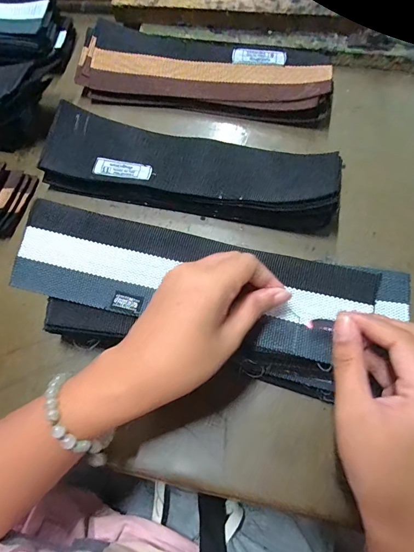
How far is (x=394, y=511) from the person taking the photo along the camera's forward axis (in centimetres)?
19.7

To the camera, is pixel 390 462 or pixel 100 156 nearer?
pixel 390 462

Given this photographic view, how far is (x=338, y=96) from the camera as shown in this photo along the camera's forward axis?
16.34 inches

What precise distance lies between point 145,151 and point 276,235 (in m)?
0.161

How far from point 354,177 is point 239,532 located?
394 millimetres

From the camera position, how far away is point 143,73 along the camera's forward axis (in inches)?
16.83

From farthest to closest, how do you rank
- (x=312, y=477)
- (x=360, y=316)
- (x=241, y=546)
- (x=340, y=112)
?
(x=340, y=112)
(x=241, y=546)
(x=312, y=477)
(x=360, y=316)

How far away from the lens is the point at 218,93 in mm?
415

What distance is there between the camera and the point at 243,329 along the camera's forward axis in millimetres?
233

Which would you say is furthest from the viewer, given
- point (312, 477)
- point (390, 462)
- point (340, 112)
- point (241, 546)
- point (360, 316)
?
point (340, 112)

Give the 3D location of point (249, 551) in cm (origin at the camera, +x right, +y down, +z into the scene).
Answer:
(4.3, 27.5, 35.2)

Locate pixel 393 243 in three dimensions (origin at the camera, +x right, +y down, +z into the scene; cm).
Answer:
(18.4, -3.2, 34.8)

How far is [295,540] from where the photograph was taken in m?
0.363

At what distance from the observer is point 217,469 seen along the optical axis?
28.5 cm

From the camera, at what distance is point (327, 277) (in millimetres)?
274

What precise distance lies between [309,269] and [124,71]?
0.336m

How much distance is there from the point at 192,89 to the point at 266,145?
11.6 centimetres

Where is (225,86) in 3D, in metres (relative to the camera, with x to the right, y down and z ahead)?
(0.022, -0.222, 0.411)

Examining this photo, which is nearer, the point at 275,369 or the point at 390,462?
the point at 390,462

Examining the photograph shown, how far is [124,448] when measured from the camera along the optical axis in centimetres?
29.4

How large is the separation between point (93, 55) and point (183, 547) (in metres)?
0.544

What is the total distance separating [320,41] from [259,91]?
0.110 m

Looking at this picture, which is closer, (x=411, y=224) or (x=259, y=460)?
(x=259, y=460)
